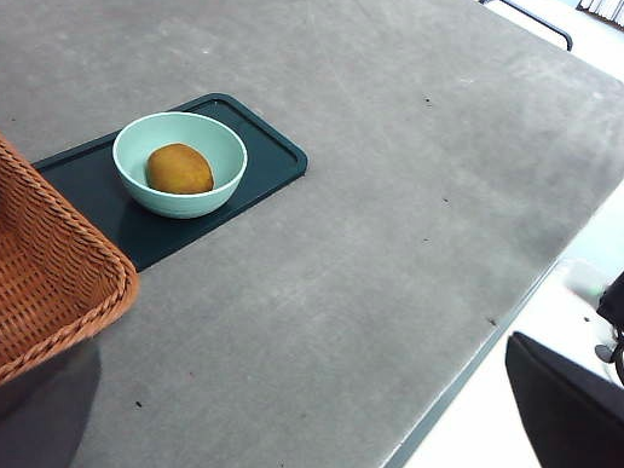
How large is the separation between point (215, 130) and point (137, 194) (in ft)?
0.35

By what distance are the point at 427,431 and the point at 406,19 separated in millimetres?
697

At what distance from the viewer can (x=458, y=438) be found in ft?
1.45

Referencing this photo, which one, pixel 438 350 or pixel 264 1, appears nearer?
pixel 438 350

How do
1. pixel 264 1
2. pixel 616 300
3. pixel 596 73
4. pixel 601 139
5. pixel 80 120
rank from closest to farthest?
pixel 616 300, pixel 80 120, pixel 601 139, pixel 264 1, pixel 596 73

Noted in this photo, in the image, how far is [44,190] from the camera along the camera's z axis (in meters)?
0.43

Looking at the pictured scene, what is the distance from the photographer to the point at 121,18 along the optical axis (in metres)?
0.74

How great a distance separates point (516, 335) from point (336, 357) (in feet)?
1.15

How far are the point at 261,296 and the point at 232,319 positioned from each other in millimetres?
36

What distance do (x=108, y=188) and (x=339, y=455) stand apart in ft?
1.07

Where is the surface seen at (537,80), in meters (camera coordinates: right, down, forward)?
(0.352, -0.241, 0.860)

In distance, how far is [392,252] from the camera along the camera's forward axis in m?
0.56

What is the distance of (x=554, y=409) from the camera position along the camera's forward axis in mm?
102

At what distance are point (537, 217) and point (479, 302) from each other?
169mm

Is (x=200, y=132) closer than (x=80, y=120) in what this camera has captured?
Yes

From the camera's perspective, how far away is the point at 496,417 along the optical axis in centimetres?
46.0

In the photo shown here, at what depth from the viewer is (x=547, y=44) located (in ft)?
3.13

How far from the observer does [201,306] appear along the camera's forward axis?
0.47 meters

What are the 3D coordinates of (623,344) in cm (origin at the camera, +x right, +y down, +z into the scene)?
(29.2, 10.3, 52.5)

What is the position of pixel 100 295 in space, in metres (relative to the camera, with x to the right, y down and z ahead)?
(-0.157, 0.046, 0.410)

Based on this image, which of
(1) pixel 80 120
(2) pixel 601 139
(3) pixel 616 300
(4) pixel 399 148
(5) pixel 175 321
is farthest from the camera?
(2) pixel 601 139

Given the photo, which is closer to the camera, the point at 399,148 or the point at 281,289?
the point at 281,289

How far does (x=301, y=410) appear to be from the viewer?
42.5 centimetres
